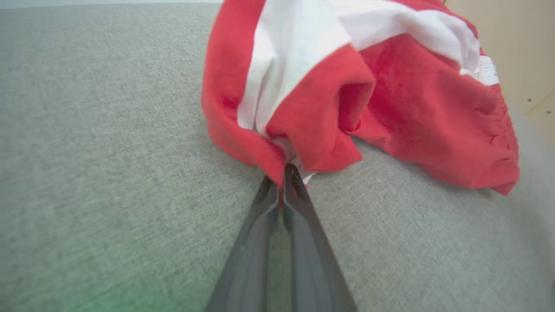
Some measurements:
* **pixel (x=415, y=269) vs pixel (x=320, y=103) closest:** pixel (x=320, y=103)
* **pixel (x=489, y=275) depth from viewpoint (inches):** 5
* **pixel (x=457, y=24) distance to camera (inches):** 4
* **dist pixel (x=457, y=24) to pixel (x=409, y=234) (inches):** 5
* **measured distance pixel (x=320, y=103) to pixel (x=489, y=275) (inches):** 6
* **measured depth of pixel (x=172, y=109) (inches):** 5
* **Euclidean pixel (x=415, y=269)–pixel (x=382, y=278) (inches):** 1
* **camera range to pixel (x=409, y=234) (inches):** 5
